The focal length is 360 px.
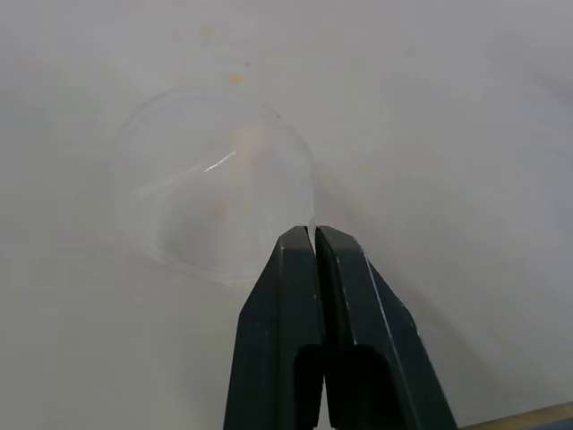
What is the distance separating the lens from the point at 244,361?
2.28 inches

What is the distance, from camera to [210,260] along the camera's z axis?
0.467 feet

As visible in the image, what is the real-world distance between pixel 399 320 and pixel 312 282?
0.017 meters

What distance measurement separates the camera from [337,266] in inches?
2.81

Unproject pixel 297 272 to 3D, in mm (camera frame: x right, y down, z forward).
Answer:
(3, 11, 70)

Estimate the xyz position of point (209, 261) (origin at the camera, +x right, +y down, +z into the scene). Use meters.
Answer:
(-0.029, 0.018, 0.142)

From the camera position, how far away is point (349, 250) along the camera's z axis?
0.076 m

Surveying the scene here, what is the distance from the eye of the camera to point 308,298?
6.5 centimetres

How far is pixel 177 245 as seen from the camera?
144 millimetres

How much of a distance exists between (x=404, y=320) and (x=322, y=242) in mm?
27

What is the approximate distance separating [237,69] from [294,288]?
15.6 centimetres

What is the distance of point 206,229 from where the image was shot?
5.82 inches

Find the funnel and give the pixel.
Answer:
[219, 192]

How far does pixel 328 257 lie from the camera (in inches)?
2.99
